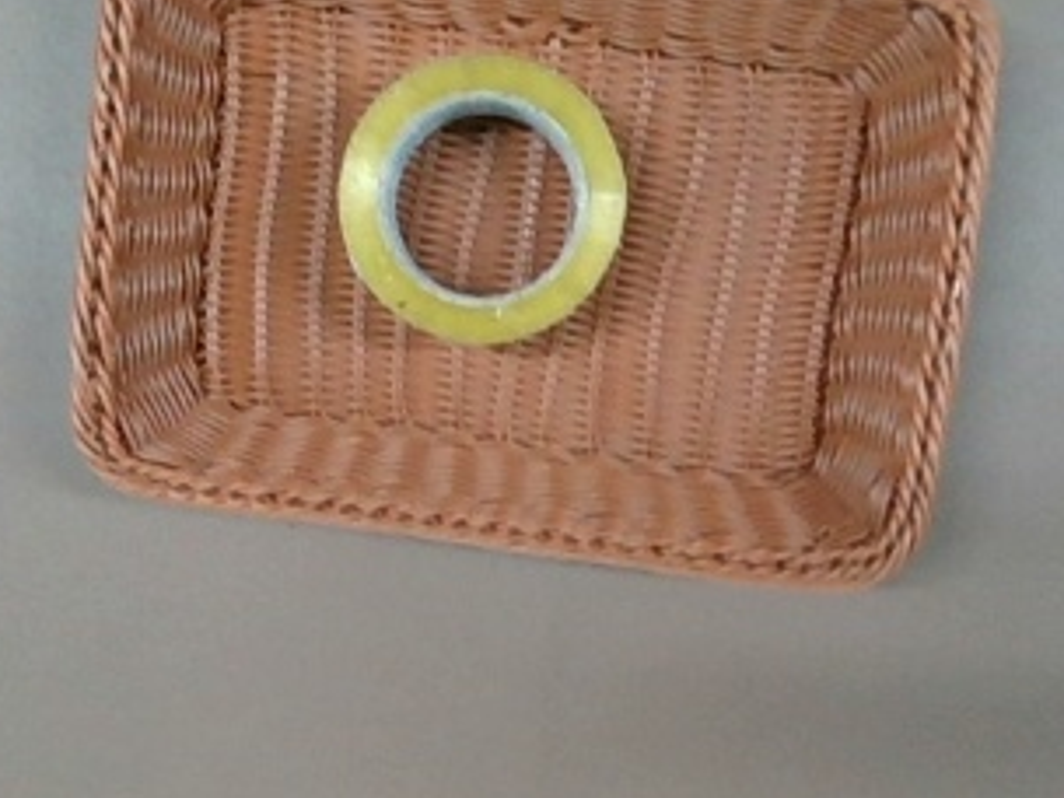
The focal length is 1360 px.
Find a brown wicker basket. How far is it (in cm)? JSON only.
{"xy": [736, 407], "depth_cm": 59.1}
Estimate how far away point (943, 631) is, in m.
0.607
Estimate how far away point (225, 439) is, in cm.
56.8
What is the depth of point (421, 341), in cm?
58.7
